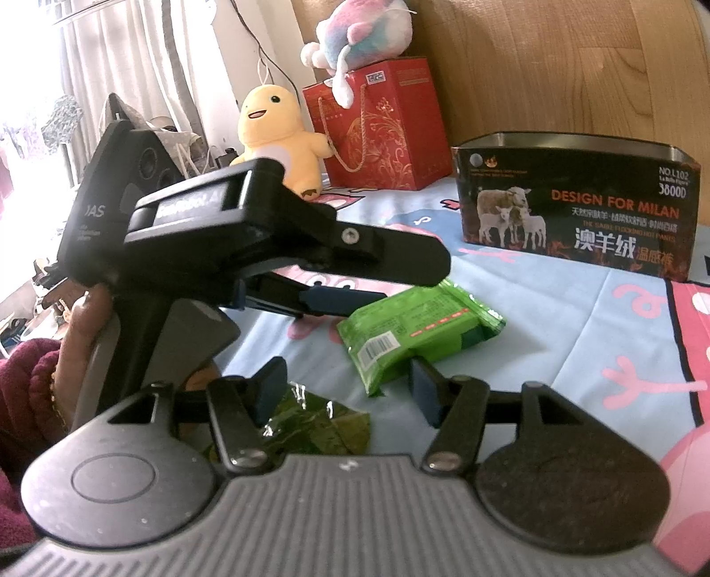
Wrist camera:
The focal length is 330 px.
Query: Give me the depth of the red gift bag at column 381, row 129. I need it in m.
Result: 0.427
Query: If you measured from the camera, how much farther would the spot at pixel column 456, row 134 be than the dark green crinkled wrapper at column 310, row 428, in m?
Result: 0.316
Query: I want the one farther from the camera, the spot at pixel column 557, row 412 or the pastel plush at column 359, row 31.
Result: pastel plush at column 359, row 31
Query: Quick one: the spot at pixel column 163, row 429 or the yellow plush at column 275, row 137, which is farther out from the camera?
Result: yellow plush at column 275, row 137
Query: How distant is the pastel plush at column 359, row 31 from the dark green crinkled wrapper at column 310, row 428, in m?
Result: 0.434
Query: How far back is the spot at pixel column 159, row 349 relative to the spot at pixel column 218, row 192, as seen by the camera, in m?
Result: 0.033
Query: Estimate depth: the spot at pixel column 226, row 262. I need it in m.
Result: 0.112
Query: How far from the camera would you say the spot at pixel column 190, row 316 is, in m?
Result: 0.129
